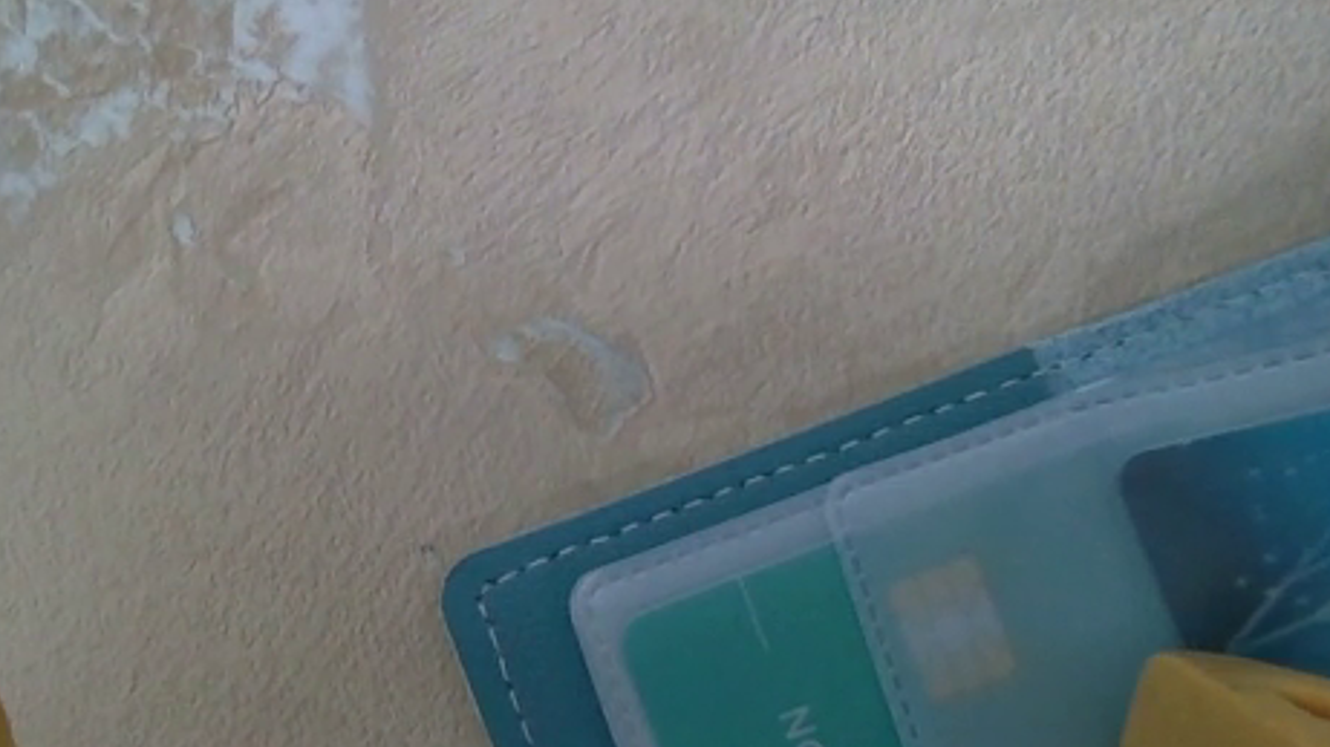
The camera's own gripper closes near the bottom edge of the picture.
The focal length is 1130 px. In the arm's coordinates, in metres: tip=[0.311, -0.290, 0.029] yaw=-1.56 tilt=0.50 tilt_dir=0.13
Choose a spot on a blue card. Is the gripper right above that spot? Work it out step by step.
Blue card: at (1314, 543)
Spot straight below the gripper: (563, 684)
Gap right in the picture: about 0.061 m
Gap up in the picture: about 0.015 m
Picture right, in the arm's axes = (cos(yaw), sin(yaw)) = (cos(-1.56), sin(-1.56)) = (0.011, -1.000)
Picture up, in the arm's axes = (-sin(yaw), cos(yaw)) = (1.000, 0.011)
Move = gap right * picture right + gap up * picture up = 0.061 * (0.011, -1.000) + 0.015 * (1.000, 0.011) = (0.016, -0.061) m
Goal = tip + move = (0.311, -0.290) + (0.016, -0.061) = (0.327, -0.351) m
Distance to move = sqrt(0.016^2 + (-0.061)^2) = 0.063 m
Lined up (within 0.02 m)? 0.063 >= 0.02, so no
